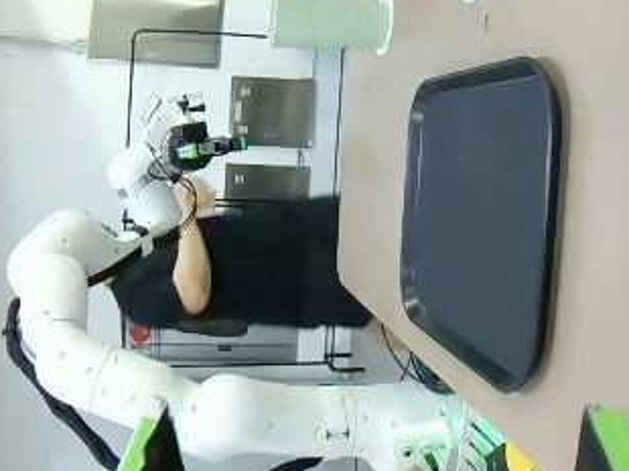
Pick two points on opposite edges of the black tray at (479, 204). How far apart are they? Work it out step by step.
Actual span ≈ 26.4 cm
Edges: (470, 366), (490, 66)
Span in pixels = √((490 - 470)² + (366 - 66)²) = 301 px
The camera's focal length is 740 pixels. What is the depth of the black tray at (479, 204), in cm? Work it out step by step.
Distance = focal length · actual span / span in pixels = 740 · 26.4 / 301 = 64.9 cm
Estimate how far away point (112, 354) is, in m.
1.010
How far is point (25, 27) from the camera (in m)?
3.874
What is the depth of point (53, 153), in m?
4.021
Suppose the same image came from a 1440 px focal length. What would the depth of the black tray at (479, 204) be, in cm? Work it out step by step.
Distance = focal length · actual span / span in pixels = 1440 · 26.4 / 301 = 126.3 cm
